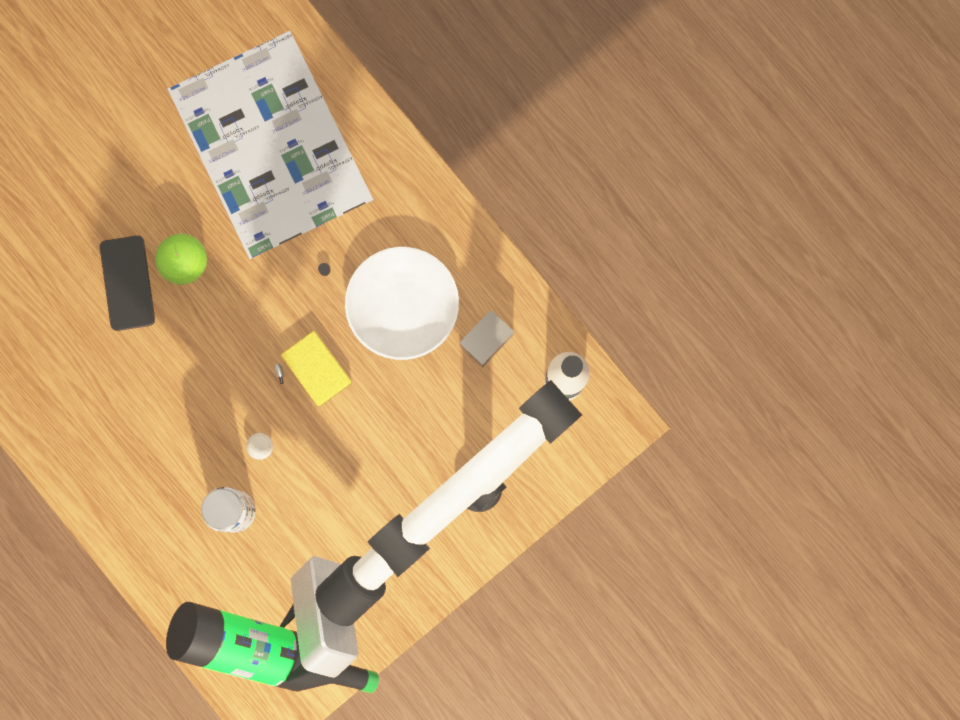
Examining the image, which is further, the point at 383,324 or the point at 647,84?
the point at 647,84

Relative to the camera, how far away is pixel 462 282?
106.86 inches

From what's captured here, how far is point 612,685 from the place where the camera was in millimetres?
3465

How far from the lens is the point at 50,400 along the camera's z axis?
269.3 cm

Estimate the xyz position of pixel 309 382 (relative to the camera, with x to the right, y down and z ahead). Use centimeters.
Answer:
(-25.7, 3.4, 267.2)

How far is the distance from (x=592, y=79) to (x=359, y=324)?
1121 mm

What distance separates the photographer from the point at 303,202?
8.945 ft

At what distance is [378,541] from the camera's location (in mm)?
2179

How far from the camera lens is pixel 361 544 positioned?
2.671m

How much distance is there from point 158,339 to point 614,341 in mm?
1126

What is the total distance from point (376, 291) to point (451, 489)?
2.006 ft

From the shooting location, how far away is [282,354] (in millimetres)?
2676

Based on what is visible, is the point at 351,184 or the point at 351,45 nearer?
the point at 351,184

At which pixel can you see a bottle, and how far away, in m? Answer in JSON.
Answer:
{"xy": [568, 373], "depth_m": 2.468}

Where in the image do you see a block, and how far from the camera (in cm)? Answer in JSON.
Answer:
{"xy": [486, 338], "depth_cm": 265.2}

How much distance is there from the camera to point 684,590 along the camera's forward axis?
11.432 feet

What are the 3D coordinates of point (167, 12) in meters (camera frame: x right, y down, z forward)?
(-0.486, -0.540, 2.758)

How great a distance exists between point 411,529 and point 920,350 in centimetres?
168.1
